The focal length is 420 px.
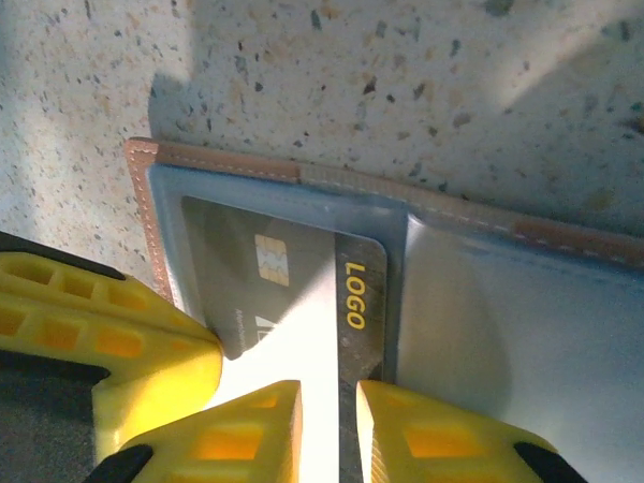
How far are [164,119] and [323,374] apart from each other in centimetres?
7.6

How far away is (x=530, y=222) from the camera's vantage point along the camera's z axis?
0.209ft

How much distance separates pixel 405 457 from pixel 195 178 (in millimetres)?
74

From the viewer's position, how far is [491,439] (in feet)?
0.210

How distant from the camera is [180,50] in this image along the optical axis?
9.6 cm

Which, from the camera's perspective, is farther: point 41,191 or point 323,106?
point 41,191

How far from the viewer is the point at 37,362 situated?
0.076 m

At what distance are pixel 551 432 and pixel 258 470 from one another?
5.0cm

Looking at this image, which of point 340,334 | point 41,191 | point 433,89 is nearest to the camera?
point 433,89

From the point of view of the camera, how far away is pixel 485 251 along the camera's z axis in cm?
6.6

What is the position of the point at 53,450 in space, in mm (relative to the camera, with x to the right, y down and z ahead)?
(-51, 40, 79)

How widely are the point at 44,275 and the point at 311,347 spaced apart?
0.232ft

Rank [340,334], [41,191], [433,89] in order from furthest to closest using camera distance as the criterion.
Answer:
[41,191] > [340,334] > [433,89]

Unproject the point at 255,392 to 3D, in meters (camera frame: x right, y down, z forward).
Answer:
(-0.013, 0.030, 0.083)

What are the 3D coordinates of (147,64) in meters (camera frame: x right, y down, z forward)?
(-0.044, -0.044, 0.105)

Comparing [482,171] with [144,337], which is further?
[144,337]

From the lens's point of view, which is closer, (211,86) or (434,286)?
(434,286)

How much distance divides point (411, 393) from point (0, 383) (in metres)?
0.074

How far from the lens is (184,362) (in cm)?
9.9

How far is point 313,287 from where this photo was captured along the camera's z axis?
0.089 meters

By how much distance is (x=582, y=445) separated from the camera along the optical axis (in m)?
0.068

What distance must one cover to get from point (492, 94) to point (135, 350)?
3.46 inches

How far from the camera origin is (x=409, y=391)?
0.082 meters
